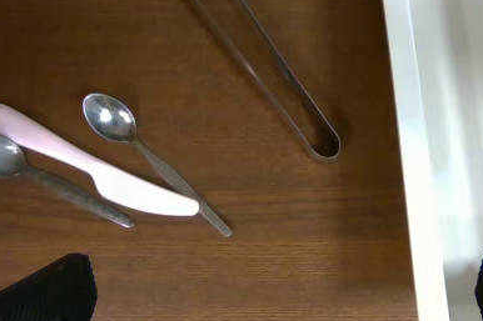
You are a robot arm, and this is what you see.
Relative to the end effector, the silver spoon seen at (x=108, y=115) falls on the left.
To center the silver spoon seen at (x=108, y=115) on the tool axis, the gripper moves 4.9 inches to the left and 1.7 inches down.
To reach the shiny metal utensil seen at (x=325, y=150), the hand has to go right.
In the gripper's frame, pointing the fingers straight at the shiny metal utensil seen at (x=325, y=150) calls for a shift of 1.1 inches to the right and 2.8 inches down.
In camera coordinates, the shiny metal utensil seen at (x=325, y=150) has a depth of 11.8 inches.
